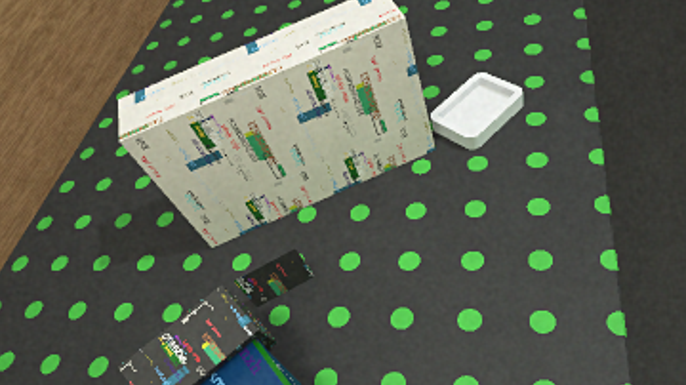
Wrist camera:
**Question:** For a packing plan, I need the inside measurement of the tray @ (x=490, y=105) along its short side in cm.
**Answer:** Around 4.8 cm.

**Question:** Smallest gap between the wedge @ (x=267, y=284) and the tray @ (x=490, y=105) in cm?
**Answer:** Around 20.2 cm.

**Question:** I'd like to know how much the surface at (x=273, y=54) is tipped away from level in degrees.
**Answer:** Around 0 deg.

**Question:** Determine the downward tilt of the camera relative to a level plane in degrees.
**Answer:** Around 46 deg.

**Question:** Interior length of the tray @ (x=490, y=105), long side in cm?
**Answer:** Around 7.0 cm.

